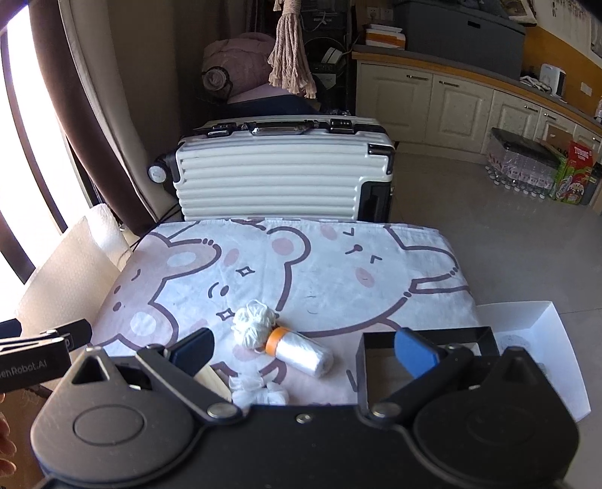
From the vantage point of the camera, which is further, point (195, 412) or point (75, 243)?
point (75, 243)

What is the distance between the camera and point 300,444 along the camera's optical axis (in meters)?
0.05

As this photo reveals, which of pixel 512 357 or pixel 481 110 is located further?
pixel 481 110

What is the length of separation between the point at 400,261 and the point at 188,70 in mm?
810

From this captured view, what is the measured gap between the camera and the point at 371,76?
3.436ft

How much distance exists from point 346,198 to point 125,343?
0.52 metres

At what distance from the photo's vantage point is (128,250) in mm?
604

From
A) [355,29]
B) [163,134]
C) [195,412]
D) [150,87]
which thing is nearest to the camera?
[195,412]

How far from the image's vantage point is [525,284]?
68.5 cm

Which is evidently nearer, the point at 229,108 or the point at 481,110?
the point at 229,108

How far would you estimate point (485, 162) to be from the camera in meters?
1.23

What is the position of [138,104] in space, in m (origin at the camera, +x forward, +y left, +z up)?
(0.482, 0.386, 0.361)

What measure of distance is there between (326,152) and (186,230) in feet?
1.17

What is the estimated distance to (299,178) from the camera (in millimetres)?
554

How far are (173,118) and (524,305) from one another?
1.05 metres

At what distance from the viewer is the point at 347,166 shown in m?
0.53

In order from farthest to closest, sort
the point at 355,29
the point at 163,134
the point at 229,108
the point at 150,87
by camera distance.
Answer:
1. the point at 355,29
2. the point at 229,108
3. the point at 163,134
4. the point at 150,87

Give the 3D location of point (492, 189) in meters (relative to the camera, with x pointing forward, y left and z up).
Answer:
(1.099, -0.892, 0.348)

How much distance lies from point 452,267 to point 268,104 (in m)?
0.59

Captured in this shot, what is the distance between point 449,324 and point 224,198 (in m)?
0.52

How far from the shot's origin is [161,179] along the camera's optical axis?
1.828 ft

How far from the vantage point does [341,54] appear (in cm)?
92.7

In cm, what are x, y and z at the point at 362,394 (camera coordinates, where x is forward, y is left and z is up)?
(30.2, -6.6, -15.7)
